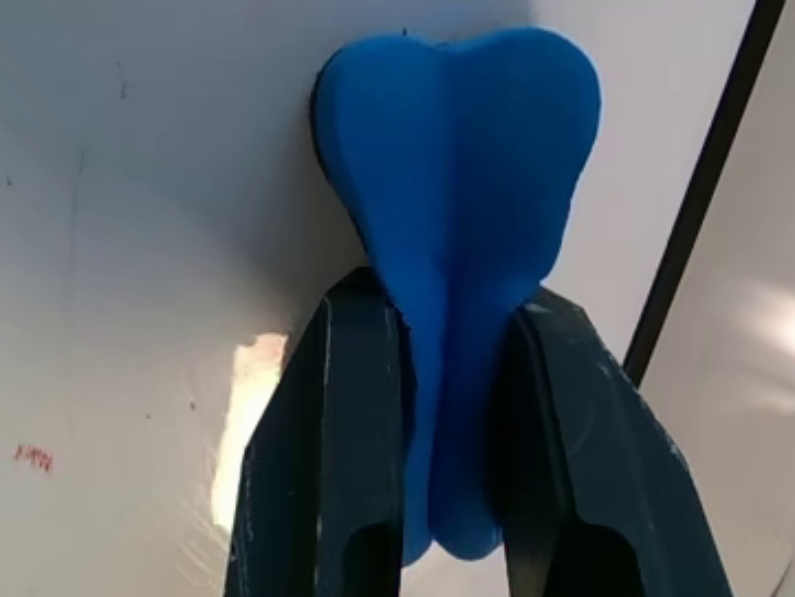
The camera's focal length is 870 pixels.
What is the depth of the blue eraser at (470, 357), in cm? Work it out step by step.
Real size ≈ 6.8 cm
Endpoints: (452, 42), (482, 555)
Size in pixels = sqrt((482 - 452)^2 + (555 - 42)^2) = 514 px
Distance = focal length * real size / size in pixels = 870 * 6.8 / 514 = 11.5 cm
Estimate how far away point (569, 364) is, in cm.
9.8
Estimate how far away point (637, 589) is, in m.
0.074
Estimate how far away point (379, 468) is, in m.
0.082
